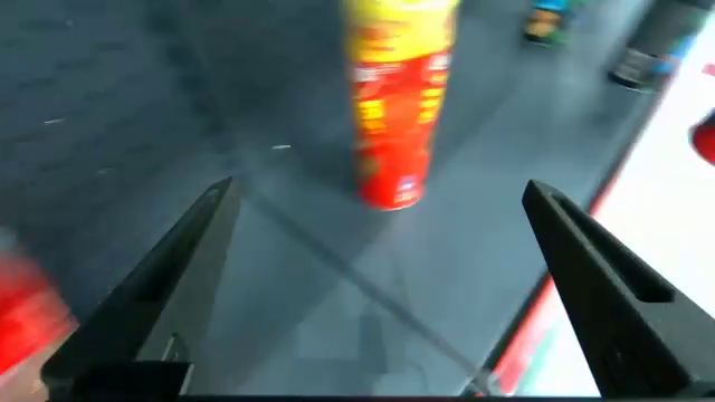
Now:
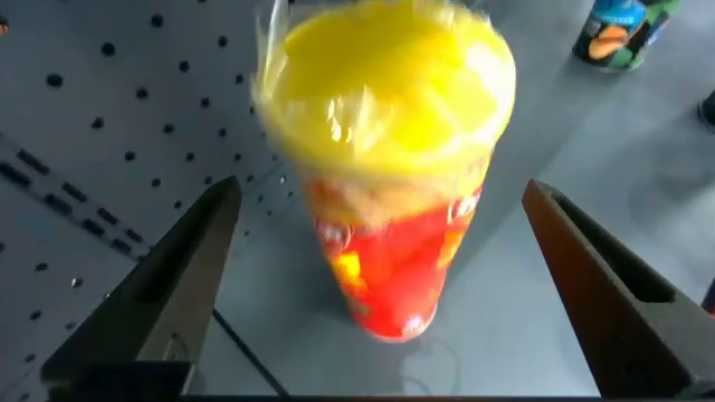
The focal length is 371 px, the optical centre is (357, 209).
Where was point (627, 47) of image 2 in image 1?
[559, 27]
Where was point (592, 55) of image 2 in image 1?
[534, 33]
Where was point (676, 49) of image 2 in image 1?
[594, 33]
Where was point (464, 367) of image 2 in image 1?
[441, 226]
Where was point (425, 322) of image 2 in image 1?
[414, 194]
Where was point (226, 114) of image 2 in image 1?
[279, 46]
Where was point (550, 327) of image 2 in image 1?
[499, 201]
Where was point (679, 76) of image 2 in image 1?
[595, 51]
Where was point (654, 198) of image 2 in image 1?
[572, 125]
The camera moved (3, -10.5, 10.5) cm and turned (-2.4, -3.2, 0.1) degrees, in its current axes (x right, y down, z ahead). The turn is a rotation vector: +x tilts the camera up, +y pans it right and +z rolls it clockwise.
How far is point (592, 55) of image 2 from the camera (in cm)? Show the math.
Same point in image 1: (534, 33)
Lens distortion: small
Corrected for the turn = (534, 33) rotated by (2.4, 3.2, -0.1) degrees = (564, 8)
Shift in y = 8 − 55 = -47 px
Pixels from centre = 8 − 209 = -201 px
Depth = (focal length × move down − pixels from centre × move ahead) / shift = (371 × (-10.5) − (-201) × 10.5) / (-47) = (-3895.5 − (-2110.5)) / (-47) = -1785 / (-47) = 38.0 cm
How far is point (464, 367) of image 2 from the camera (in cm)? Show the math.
Same point in image 1: (441, 226)
Lens distortion: small
Corrected for the turn = (441, 226) rotated by (2.4, 3.2, -0.1) degrees = (463, 210)
Shift in y = 210 − 367 = -157 px
Pixels from centre = 210 − 209 = 1 px
Depth = (focal length × move down − pixels from centre × move ahead) / shift = (371 × (-10.5) − 1 × 10.5) / (-157) = (-3895.5 − 10.5) / (-157) = -3906 / (-157) = 24.9 cm
